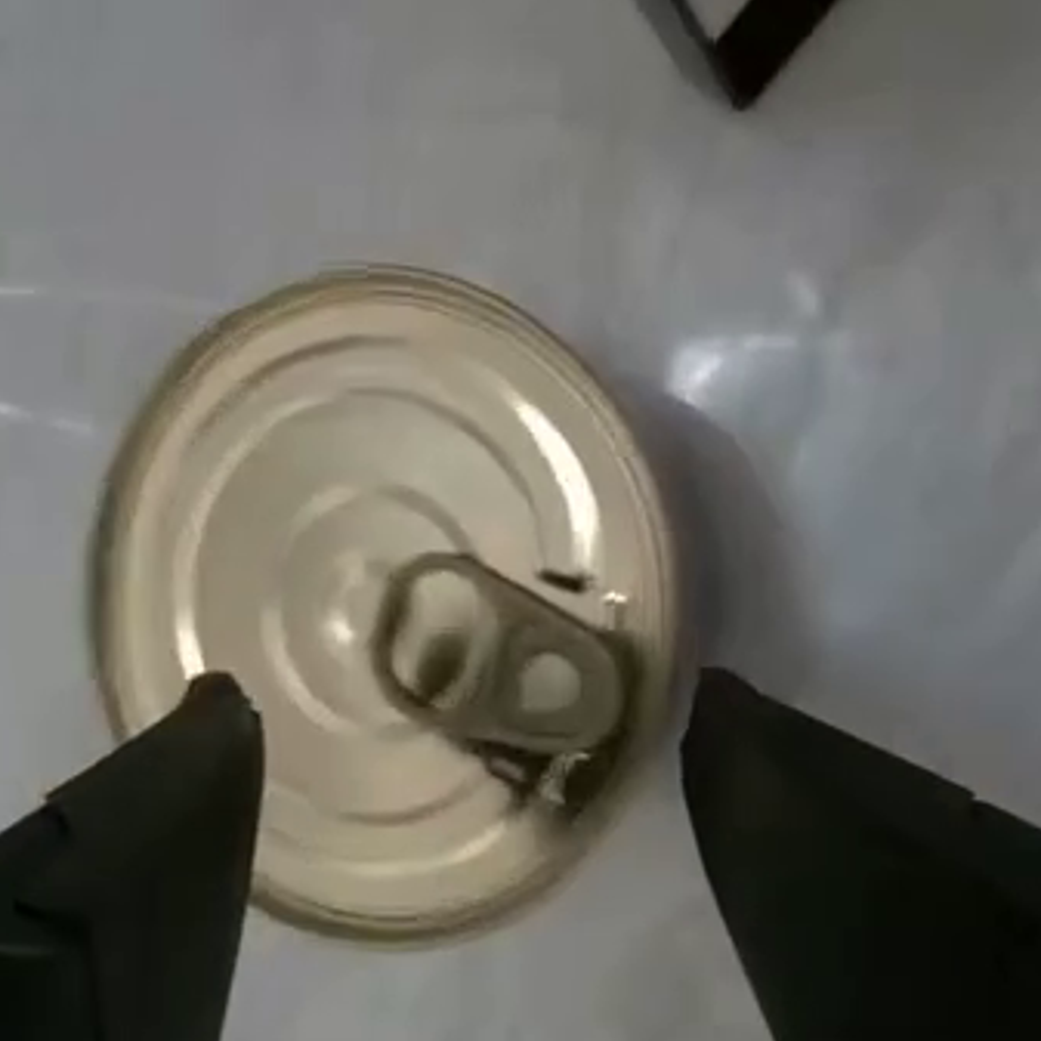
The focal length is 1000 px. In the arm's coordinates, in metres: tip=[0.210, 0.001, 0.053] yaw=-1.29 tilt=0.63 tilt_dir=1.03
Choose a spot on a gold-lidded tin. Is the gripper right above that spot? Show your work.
Gold-lidded tin: pixel (378, 424)
Where the gripper would land: (555, 711)
Error right in the picture ≈ -0.025 m
Error up in the picture ≈ 0.043 m
Picture right, in the arm's axes = (cos(yaw), sin(yaw)) = (cos(-1.29), sin(-1.29)) = (0.277, -0.961)
Picture up, in the arm's axes = (-sin(yaw), cos(yaw)) = (0.961, 0.277)
Move = error right × picture right + error up × picture up = -0.025 × (0.277, -0.961) + 0.043 × (0.961, 0.277) = (0.034, 0.036) m
Target = tip + move = (0.210, 0.001) + (0.034, 0.036) = (0.244, 0.037) m
Length of the move = √(0.034² + 0.036²) = 0.050 m
Lined up (within 0.02 m)? 0.050 ≥ 0.02, so no
